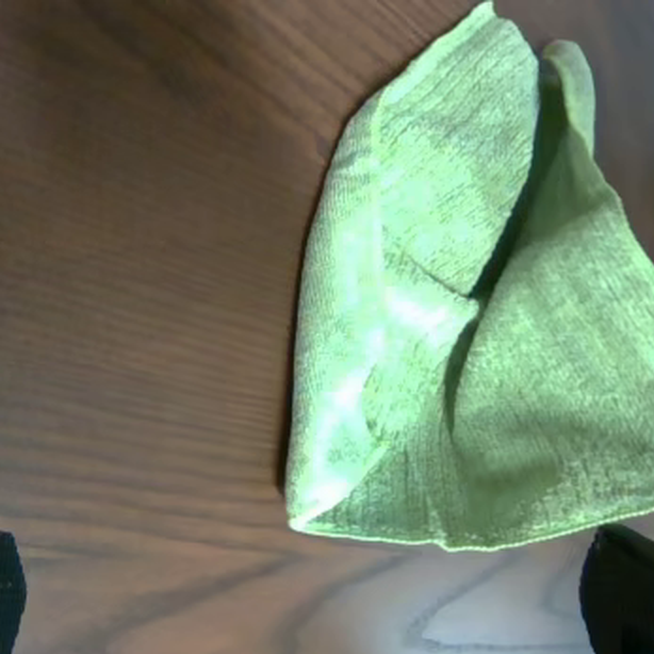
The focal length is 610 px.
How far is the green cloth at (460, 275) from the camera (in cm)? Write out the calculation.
True size ≈ 22.8 cm
Edge pixels: (399, 77), (541, 538)
Size in pixels = √((541 − 399)² + (538 − 77)²) = 482 px
Depth = focal length × true size ÷ size in pixels = 610 × 22.8 ÷ 482 = 28.9 cm
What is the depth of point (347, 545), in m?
0.312
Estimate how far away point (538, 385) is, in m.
0.302
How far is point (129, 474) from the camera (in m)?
0.238
